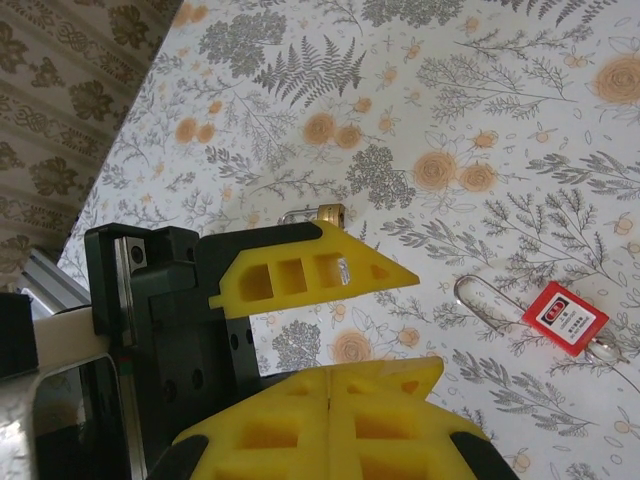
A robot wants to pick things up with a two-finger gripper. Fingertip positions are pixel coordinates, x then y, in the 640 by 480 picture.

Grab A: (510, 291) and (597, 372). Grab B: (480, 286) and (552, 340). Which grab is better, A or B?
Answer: A

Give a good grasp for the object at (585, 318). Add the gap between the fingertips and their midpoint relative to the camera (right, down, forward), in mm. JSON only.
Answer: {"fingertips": [[522, 292], [604, 348]], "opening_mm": 68, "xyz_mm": [189, 63, 306]}

